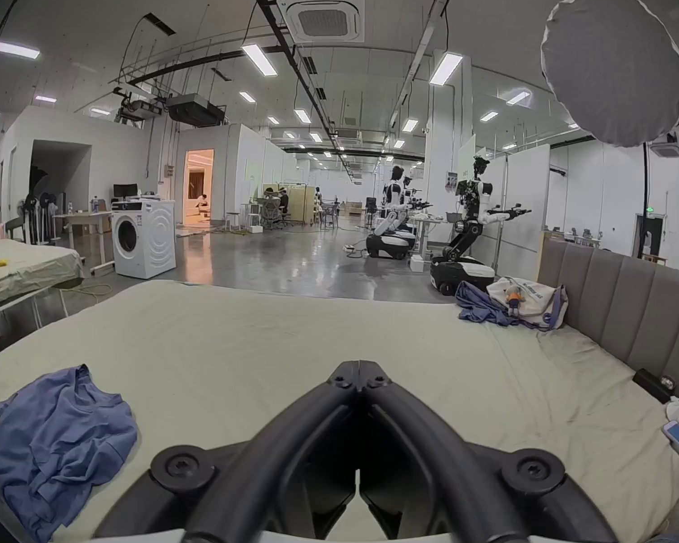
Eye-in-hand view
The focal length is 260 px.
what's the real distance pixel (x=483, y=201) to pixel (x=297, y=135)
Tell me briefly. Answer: They're about 6.65 metres apart.
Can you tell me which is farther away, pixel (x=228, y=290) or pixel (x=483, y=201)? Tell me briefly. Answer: The farther one is pixel (x=483, y=201).
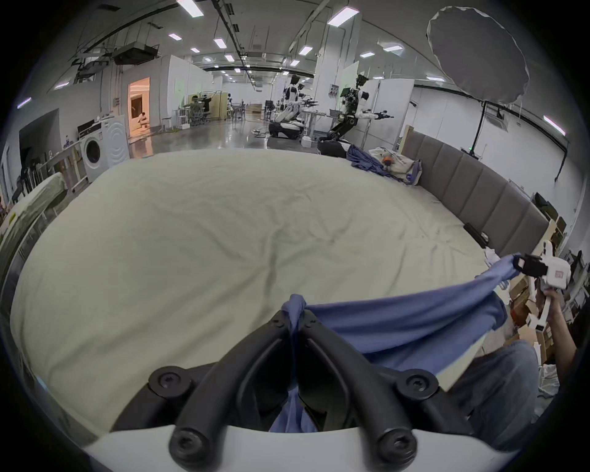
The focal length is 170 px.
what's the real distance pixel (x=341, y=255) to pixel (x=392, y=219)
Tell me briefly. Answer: They're about 0.28 metres apart.
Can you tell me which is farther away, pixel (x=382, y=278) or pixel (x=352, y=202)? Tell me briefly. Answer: The farther one is pixel (x=352, y=202).
